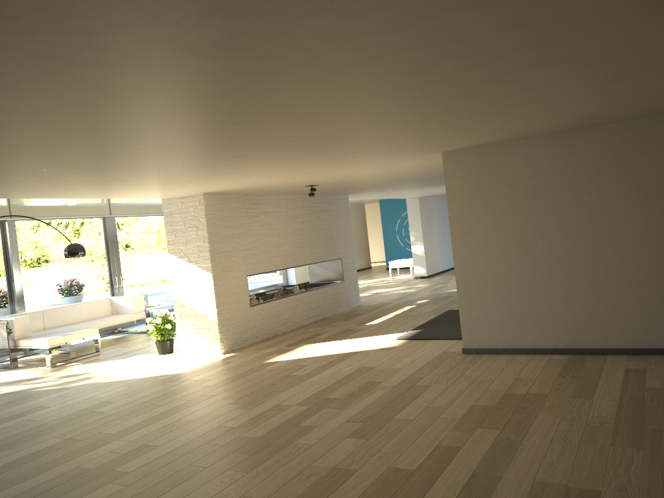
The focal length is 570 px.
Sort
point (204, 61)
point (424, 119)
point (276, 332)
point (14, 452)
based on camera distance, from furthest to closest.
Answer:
point (276, 332), point (14, 452), point (424, 119), point (204, 61)

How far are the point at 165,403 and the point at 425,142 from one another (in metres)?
3.13

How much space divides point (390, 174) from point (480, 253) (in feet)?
7.10

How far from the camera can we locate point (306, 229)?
8.79 m

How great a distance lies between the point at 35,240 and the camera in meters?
9.33

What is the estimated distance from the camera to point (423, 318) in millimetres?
7894

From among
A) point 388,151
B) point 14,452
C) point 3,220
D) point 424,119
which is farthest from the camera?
point 3,220

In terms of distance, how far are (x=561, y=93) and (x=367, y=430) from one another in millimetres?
2389

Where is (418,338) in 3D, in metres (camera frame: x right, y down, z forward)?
(0.98, 1.09, 6.50)

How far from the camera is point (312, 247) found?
29.2 feet

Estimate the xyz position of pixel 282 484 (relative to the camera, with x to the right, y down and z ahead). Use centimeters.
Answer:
(-26, 128, 304)

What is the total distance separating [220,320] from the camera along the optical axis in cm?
691

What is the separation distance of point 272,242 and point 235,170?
2.89 m

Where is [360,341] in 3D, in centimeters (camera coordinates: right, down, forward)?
(33, 118, 677)

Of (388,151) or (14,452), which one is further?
(388,151)

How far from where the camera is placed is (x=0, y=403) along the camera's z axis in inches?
223

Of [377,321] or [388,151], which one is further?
[377,321]

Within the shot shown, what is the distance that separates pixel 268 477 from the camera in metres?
3.15

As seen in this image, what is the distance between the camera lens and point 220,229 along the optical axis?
7065 millimetres

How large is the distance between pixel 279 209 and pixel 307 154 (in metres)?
3.64

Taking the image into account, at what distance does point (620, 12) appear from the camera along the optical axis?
2.04 m

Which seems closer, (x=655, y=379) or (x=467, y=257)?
(x=655, y=379)

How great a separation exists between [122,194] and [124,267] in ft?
16.7
